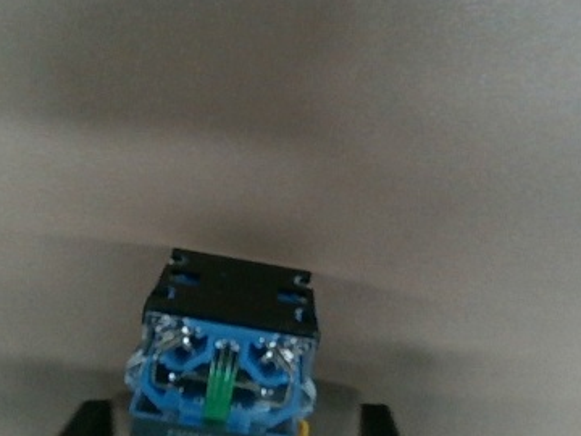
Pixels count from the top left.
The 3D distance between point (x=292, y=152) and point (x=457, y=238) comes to 0.042 metres.
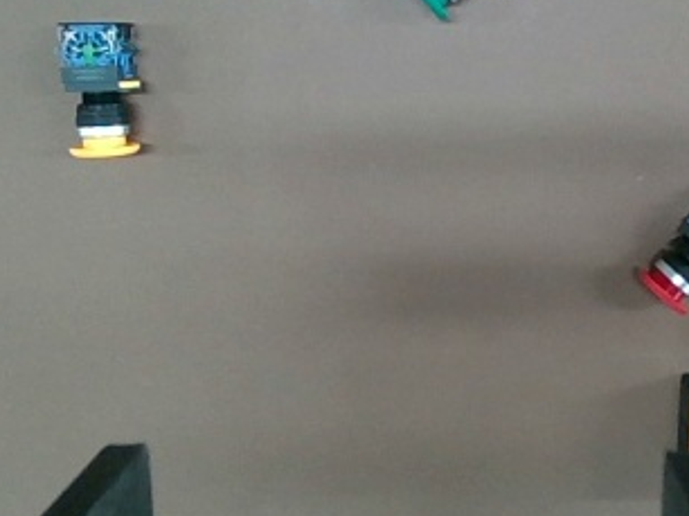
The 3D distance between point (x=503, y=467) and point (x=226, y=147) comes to 0.273 metres.
